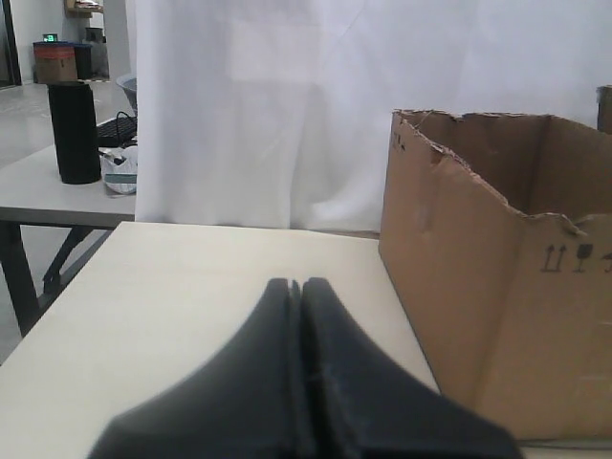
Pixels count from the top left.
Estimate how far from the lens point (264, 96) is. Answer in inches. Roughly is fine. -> 25 in.
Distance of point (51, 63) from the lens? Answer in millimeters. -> 4606 mm.
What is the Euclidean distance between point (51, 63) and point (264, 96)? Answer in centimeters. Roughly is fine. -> 480 cm.
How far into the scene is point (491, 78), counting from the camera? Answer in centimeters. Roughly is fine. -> 62 cm.
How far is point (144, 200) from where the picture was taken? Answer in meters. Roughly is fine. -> 0.69 m.
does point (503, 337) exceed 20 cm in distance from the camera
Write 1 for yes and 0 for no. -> 1
